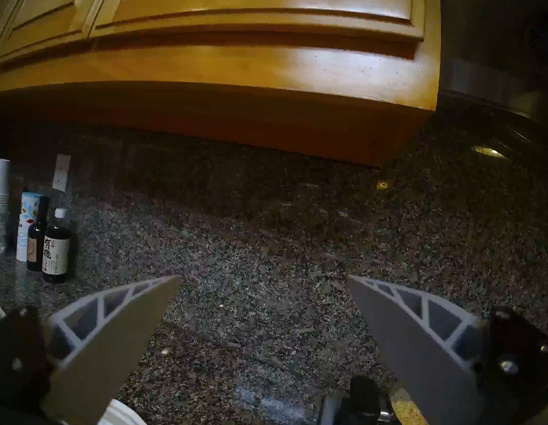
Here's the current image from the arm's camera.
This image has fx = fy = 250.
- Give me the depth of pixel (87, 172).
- Around 649 mm.
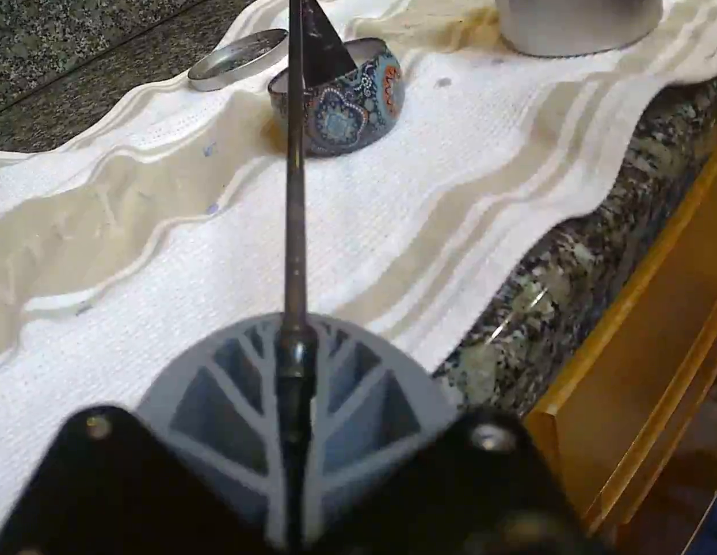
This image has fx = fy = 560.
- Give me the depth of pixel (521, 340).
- Around 169 mm.
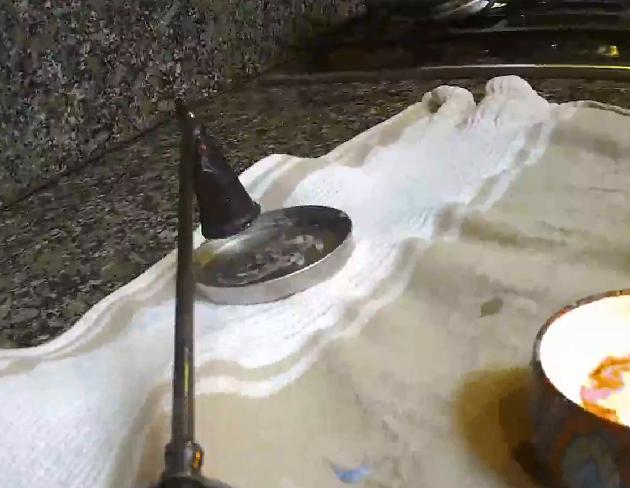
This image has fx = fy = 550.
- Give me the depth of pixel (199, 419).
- Around 186 mm.
